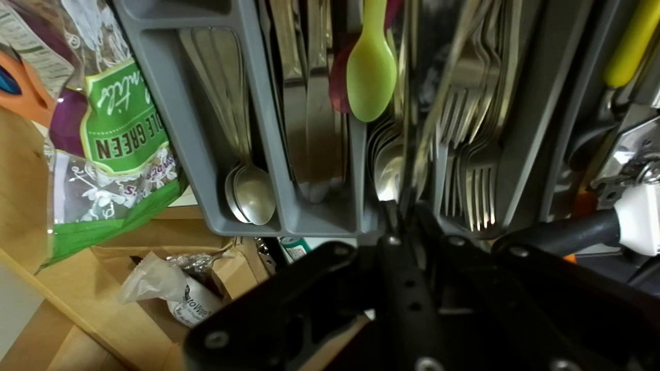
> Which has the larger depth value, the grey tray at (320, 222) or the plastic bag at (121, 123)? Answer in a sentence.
Ranking the grey tray at (320, 222) and the plastic bag at (121, 123) by depth, the farther comes out as the grey tray.
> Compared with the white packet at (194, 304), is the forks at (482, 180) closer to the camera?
yep
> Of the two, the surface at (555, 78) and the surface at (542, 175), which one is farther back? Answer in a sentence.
Measured from the camera, the farther of the surface at (555, 78) and the surface at (542, 175) is the surface at (542, 175).
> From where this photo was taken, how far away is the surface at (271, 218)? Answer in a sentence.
The distance between the lens and the surface at (271, 218) is 13.2 inches.
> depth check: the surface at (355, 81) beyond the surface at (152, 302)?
nope
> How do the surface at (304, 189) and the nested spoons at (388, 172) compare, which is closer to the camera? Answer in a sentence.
For the surface at (304, 189) versus the nested spoons at (388, 172), closer to the camera is the nested spoons at (388, 172).
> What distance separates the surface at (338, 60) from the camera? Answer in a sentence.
The distance from the camera to the surface at (338, 60) comes out to 9.7 inches.
